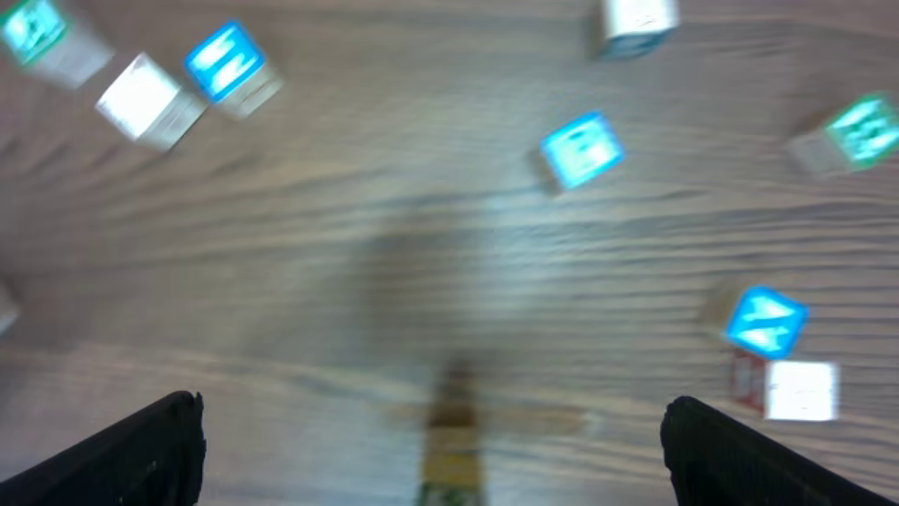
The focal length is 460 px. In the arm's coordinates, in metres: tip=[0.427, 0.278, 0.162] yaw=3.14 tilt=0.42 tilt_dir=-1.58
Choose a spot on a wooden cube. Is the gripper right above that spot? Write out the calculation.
Wooden cube: pixel (844, 146)
Where the gripper would land: (446, 310)
Gap right in the picture ~ 0.201 m
Gap up in the picture ~ 0.087 m
Picture right, in the arm's axes = (cos(yaw), sin(yaw)) = (cos(3.14), sin(3.14)) = (-1.000, 0.002)
Picture up, in the arm's axes = (-sin(yaw), cos(yaw)) = (-0.002, -1.000)
Move = gap right * picture right + gap up * picture up = 0.201 * (-1.000, 0.002) + 0.087 * (-0.002, -1.000) = (-0.201, -0.087) m
Goal = tip + move = (0.427, 0.278) + (-0.201, -0.087) = (0.226, 0.191) m
Distance to move = sqrt((-0.201)**2 + (-0.087)**2) = 0.219 m
Lined up (within 0.02 m)? 0.219 >= 0.02, so no
